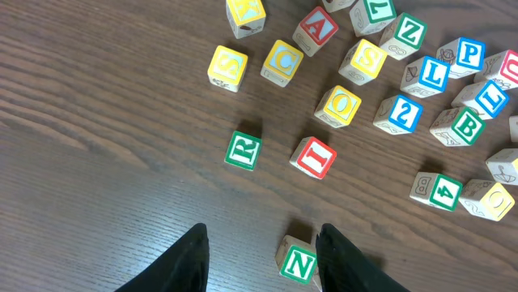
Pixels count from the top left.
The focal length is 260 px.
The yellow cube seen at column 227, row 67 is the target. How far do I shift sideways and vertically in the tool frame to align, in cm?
Move the gripper 3.0 cm left and 3.1 cm up.
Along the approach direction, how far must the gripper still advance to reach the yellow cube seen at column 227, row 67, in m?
About 0.176 m.
